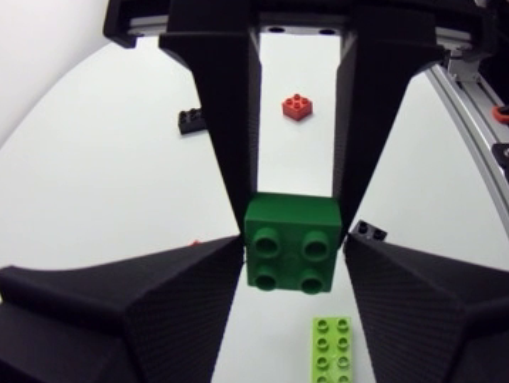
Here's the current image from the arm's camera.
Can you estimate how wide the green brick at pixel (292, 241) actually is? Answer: 1.2 inches
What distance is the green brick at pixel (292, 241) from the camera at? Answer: That's 4.1 inches.
